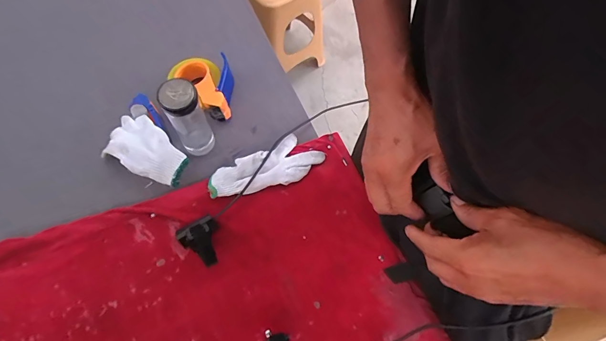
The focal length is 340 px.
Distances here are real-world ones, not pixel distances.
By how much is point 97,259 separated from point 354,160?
20.09 inches

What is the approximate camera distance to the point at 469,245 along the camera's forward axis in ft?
0.97

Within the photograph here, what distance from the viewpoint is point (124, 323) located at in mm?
562

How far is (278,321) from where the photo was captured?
568 mm

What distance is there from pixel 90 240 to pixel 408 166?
57.4cm

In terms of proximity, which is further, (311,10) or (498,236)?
(311,10)

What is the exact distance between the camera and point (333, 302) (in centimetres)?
57.7

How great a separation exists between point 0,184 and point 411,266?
1221mm

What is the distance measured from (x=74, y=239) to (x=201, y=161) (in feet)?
0.86

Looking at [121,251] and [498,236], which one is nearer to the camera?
[498,236]

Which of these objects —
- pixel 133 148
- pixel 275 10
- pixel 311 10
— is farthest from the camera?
pixel 311 10

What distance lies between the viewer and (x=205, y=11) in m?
1.20

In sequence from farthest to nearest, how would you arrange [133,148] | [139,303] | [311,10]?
1. [311,10]
2. [133,148]
3. [139,303]

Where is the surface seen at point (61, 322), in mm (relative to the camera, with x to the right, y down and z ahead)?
(-399, 252, 560)

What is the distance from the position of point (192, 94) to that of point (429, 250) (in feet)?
1.48

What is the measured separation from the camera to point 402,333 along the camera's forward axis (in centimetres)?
55.2

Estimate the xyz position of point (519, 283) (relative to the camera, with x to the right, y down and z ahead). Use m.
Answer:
(0.177, 0.093, 0.278)

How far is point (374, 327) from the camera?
1.822 feet

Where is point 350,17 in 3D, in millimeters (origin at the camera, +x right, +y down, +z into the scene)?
(298, -950, 2103)

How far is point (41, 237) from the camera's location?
60.5 centimetres

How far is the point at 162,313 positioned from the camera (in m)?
0.57

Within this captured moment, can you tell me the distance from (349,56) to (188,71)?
1327 mm
